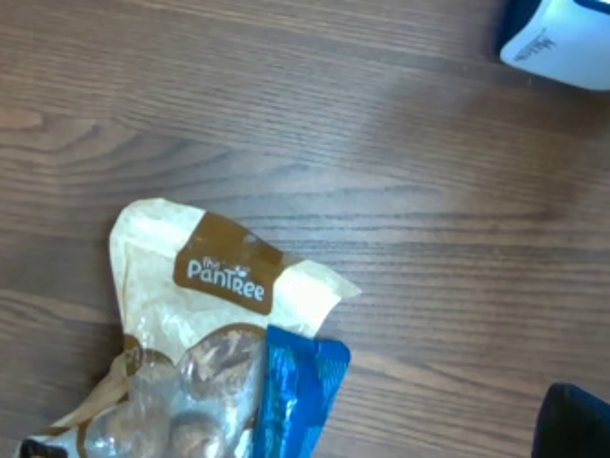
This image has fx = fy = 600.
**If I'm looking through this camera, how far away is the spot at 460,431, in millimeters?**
431 mm

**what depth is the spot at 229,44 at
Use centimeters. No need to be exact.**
41 cm

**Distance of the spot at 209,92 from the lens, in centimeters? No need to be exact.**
41 cm

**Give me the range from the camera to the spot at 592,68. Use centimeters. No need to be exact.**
42 cm

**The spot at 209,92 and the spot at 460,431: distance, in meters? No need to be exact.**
0.29 m

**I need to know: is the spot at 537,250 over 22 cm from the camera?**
Yes

